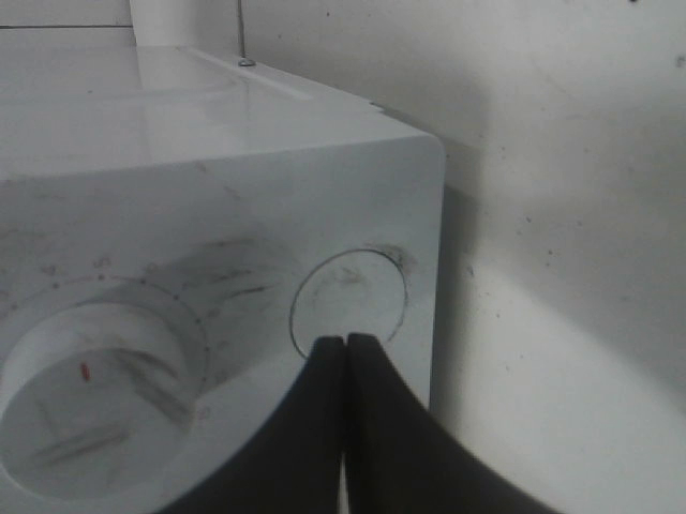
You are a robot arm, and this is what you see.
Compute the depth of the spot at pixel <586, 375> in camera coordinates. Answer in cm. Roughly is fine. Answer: 14
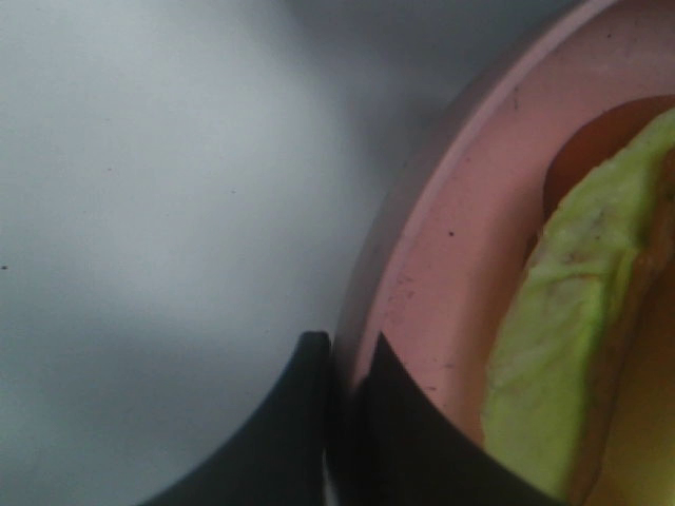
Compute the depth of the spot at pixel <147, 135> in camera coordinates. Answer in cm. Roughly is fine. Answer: 19
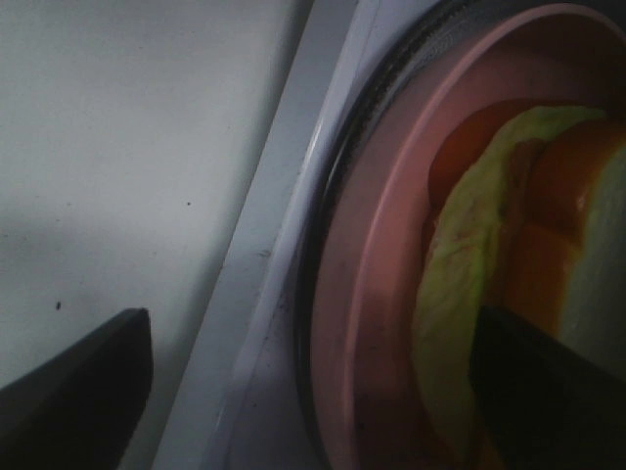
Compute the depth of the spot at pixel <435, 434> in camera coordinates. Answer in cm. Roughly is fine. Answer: 17
